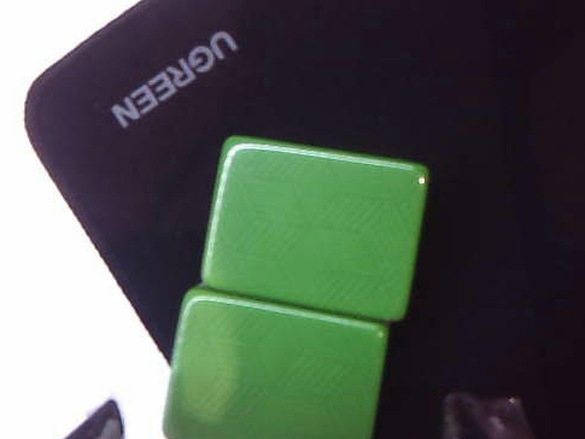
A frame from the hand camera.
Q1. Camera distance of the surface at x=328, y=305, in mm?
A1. About 108 mm.

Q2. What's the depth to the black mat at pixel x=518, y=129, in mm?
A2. Close to 123 mm.

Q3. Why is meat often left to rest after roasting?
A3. So it keeps its juices

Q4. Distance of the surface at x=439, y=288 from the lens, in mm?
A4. Around 126 mm.

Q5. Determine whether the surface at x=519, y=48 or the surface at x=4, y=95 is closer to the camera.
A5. Pretty sure it's the surface at x=519, y=48.

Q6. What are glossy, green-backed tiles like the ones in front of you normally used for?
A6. Playing a tile game such as mahjong

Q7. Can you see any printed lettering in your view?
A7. Yes, there is lettering

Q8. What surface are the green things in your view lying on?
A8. A black mat

